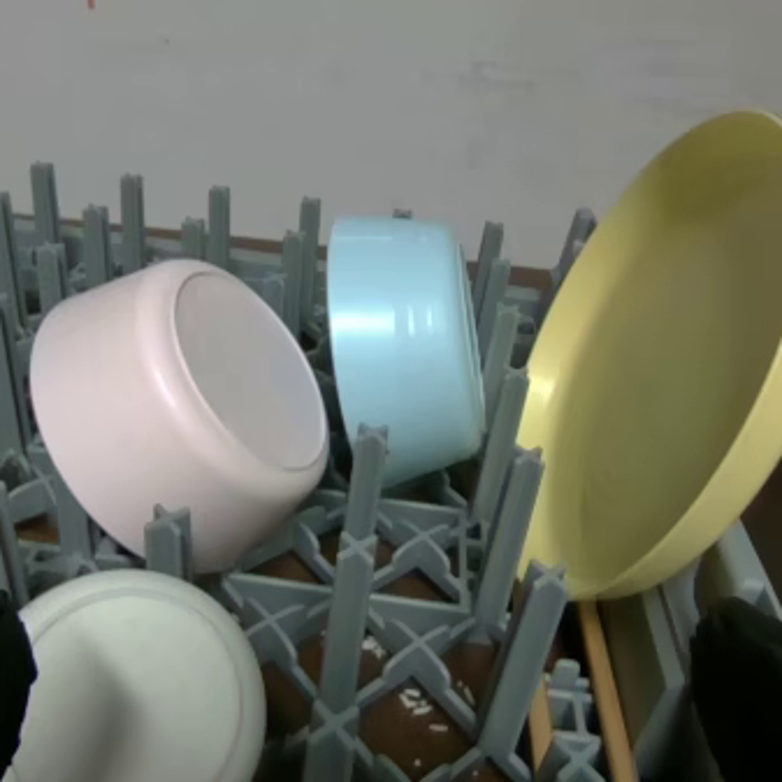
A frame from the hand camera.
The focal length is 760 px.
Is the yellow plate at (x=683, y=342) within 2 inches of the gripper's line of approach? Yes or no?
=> No.
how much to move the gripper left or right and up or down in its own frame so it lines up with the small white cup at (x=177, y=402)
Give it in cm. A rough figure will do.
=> 6 centimeters to the left; 4 centimeters down.
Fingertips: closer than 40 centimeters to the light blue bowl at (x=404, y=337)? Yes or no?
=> Yes.
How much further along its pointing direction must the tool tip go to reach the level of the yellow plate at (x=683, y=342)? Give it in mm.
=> 186 millimeters.
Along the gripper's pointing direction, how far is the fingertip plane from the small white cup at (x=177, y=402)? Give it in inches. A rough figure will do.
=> 5 inches.
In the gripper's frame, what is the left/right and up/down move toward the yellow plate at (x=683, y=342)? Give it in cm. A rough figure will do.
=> 12 centimeters to the right; 4 centimeters down.
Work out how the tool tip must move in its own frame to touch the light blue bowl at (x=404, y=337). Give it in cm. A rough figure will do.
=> 2 centimeters to the right; 4 centimeters down; 18 centimeters forward.
